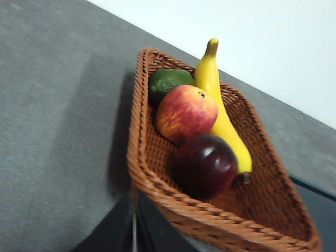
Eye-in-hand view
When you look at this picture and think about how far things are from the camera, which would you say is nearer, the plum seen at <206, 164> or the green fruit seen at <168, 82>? The plum
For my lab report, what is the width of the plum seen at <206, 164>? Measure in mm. 63mm
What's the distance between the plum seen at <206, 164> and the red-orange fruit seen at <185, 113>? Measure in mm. 75mm
